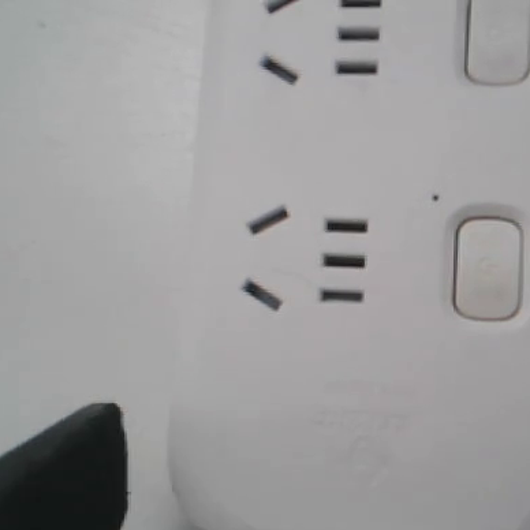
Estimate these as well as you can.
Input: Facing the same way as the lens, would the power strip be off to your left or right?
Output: right
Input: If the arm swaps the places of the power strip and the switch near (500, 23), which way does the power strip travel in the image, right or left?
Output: right
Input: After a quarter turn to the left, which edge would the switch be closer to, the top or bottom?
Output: top
